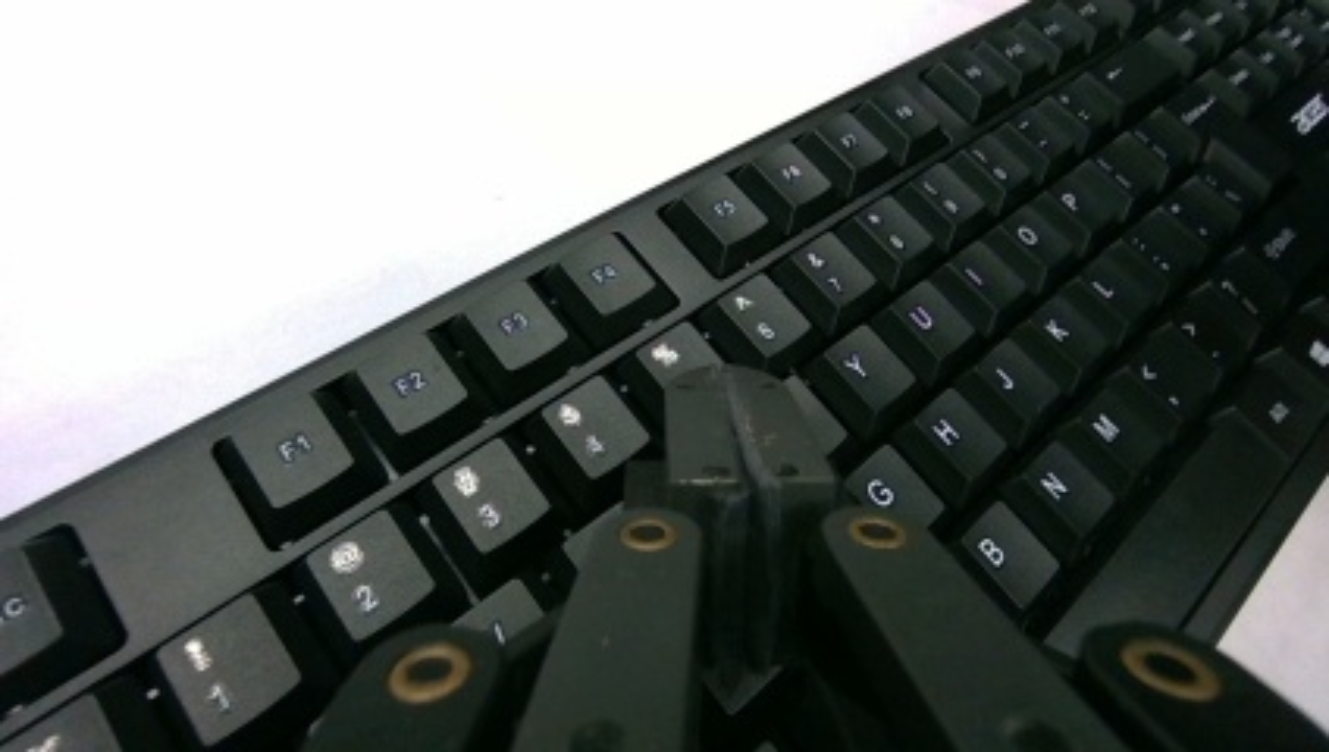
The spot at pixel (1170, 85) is 2.0 centimeters above the work surface.
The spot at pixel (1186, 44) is 2.3 centimeters above the work surface.
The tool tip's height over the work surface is 2.1 centimeters.
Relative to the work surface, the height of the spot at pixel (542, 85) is 0.0 centimeters.
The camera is 12.1 centimeters above the work surface.
